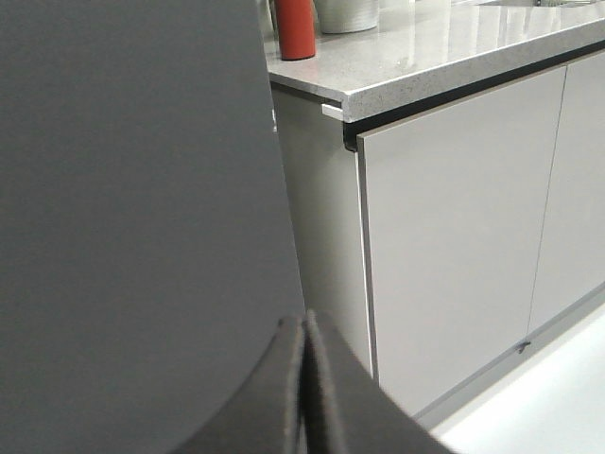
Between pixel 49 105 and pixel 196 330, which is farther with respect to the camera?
pixel 196 330

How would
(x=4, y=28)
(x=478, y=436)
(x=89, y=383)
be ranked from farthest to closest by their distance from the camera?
1. (x=478, y=436)
2. (x=89, y=383)
3. (x=4, y=28)

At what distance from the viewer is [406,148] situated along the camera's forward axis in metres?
0.73

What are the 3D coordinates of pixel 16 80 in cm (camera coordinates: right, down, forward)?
(-22.6, -10.6, 36.5)

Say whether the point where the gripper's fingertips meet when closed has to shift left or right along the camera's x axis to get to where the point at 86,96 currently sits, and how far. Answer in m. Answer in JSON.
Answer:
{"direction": "left", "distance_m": 0.189}

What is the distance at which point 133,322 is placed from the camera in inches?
19.64

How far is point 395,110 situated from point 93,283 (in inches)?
20.17

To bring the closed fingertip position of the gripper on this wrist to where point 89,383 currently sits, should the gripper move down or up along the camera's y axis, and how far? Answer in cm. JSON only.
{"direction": "down", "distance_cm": 14.2}

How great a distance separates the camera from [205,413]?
595mm

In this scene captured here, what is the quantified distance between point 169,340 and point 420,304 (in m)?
0.52

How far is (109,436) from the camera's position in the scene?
0.52m

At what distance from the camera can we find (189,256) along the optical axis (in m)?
0.52

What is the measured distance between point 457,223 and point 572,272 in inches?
22.51

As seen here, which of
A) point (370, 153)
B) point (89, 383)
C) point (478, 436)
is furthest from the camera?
point (478, 436)

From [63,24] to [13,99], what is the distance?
0.07m

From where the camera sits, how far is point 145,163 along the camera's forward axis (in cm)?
45.3

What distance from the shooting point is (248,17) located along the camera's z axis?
0.46 meters

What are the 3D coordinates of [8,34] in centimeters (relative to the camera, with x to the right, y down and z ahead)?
(-22.4, -13.8, 35.1)

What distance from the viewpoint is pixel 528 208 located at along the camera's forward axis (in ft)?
3.21

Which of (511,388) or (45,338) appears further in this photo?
(511,388)

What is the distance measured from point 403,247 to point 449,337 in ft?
0.97

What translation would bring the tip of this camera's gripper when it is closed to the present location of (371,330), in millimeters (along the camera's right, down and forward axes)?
(120, 179, 745)

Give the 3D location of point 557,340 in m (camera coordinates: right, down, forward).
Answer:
(0.647, 0.317, 1.204)

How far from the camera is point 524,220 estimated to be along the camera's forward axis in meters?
0.98

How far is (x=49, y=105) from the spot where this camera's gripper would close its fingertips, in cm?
36.3

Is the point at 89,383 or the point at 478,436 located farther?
the point at 478,436

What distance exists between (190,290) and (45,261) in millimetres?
154
